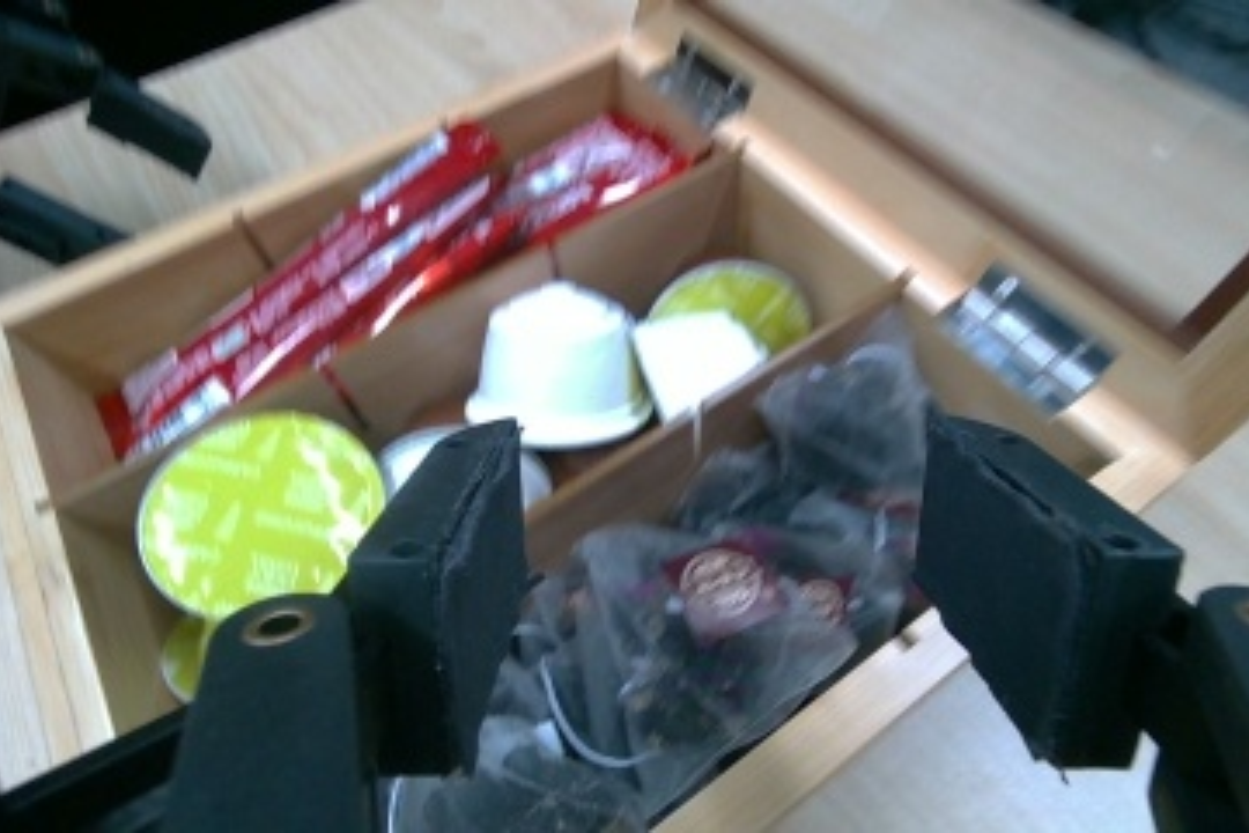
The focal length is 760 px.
in this photo, which way does the metal hinge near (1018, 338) have to slide to end up at the cup: right or left?
Answer: Left
Quick one: the cup narrower than 6 cm?
Answer: Yes
So the gripper opens to 0.9 cm. Is the metal hinge narrow enough for it?
Answer: No
